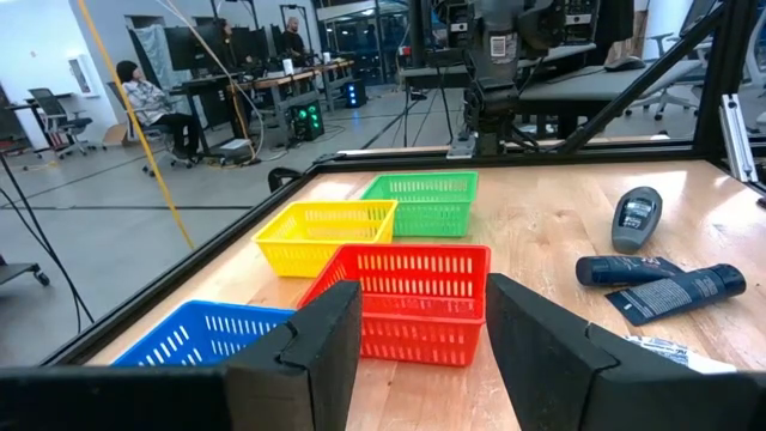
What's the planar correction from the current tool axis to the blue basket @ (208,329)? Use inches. To line the gripper up with the blue basket @ (208,329) in its own frame, it should move 7 in left and 6 in down.
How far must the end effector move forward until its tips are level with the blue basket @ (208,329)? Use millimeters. In the pointing direction, the distance still to close between the jaws and the blue basket @ (208,329) is 189 mm.
